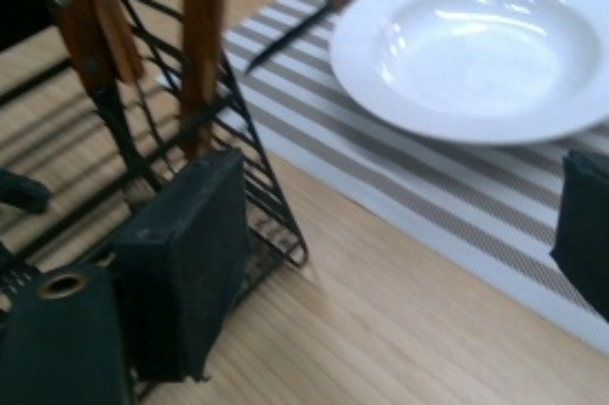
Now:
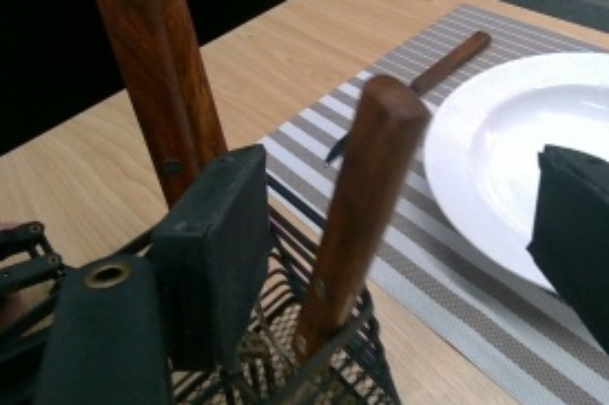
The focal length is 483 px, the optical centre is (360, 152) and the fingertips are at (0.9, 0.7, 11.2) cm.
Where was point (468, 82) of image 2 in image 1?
out of view
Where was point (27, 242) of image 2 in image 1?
out of view
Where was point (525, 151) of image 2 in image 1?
[425, 44]
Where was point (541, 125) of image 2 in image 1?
[440, 22]
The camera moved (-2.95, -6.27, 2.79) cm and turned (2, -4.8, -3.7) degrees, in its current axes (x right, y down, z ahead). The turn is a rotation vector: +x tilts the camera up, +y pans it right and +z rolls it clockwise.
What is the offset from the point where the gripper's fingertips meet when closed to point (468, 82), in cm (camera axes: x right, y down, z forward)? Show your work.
Match in image 1: out of view, so can't triangulate
Depth by eye ≈ 35.9 cm
Right of the camera = (x − centre x) × depth ÷ focal length = (468 − 360) × 35.9 ÷ 483 = 8.0 cm
Down from the camera = (y − centre y) × depth ÷ focal length = (82 − 152) × 35.9 ÷ 483 = -5.2 cm
From the fingertips = (right, down, depth) − fingertips = (8.0, -5.2, 35.9) − (0.9, 0.7, 11.2) = (7.1, -5.9, 24.7) cm
If I closed now, would that point be between the fingertips? no
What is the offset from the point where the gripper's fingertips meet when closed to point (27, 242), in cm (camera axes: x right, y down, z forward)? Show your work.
Match in image 1: out of view, so can't triangulate
Depth by eye ≈ 27.8 cm
Right of the camera ≈ -19.3 cm
Down from the camera ≈ 5.3 cm
From the fingertips = (right, down, depth) − fingertips = (-19.3, 5.3, 27.8) − (0.9, 0.7, 11.2) = (-20.2, 4.6, 16.6) cm
If I closed now, would that point be between the fingertips? no
